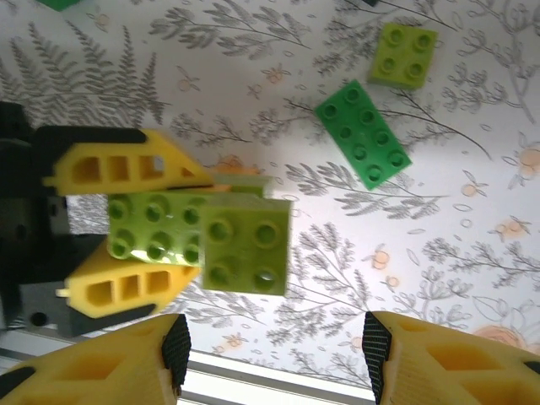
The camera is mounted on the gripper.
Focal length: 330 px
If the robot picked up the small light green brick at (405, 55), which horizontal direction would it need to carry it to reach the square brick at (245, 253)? left
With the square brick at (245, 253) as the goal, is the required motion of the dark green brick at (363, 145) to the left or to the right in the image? left
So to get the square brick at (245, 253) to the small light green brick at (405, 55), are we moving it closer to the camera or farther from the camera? farther
